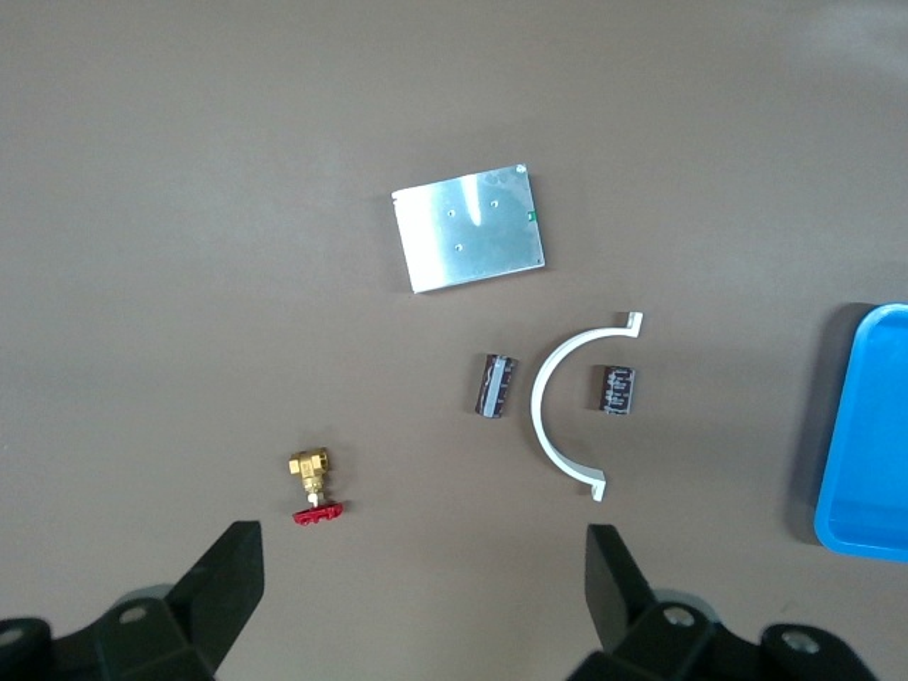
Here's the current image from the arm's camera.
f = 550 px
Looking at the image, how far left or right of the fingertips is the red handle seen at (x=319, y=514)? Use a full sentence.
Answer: The lateral shift required before the jaws line up with the red handle seen at (x=319, y=514) is 13.6 centimetres to the left.
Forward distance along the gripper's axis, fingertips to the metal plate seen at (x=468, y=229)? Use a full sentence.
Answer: Along where the gripper points, the separation between its tips and the metal plate seen at (x=468, y=229) is 37.9 centimetres.
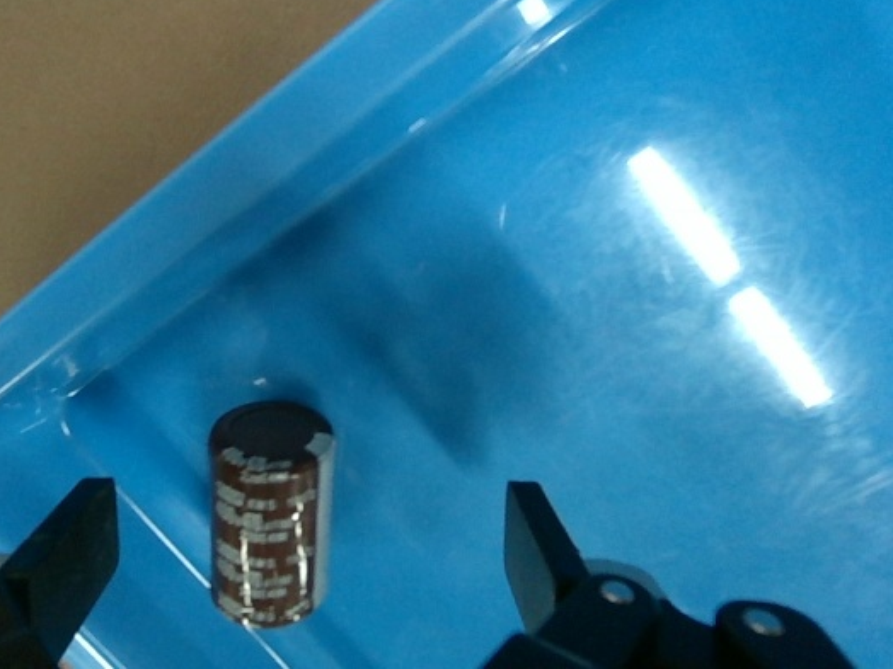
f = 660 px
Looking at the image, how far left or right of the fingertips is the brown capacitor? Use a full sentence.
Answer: The lateral shift required before the jaws line up with the brown capacitor is 0.8 centimetres to the left.
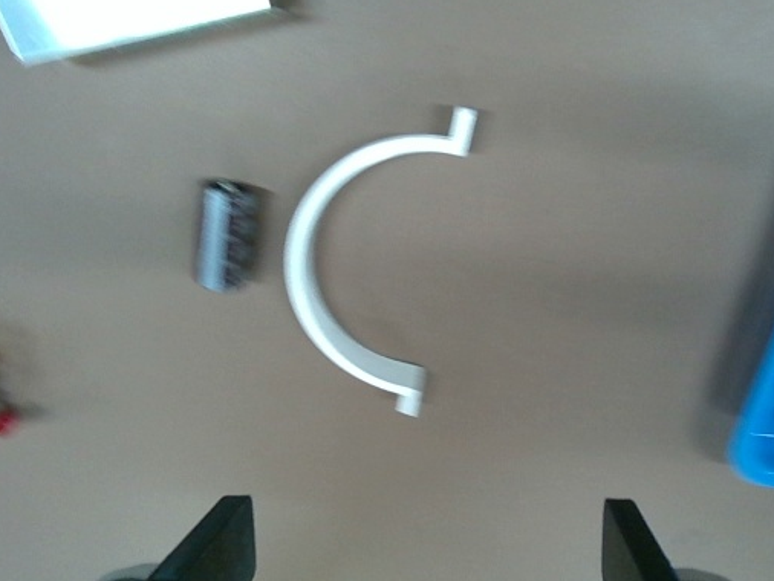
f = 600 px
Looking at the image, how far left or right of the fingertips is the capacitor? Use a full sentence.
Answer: The lateral shift required before the jaws line up with the capacitor is 12.6 centimetres to the left.
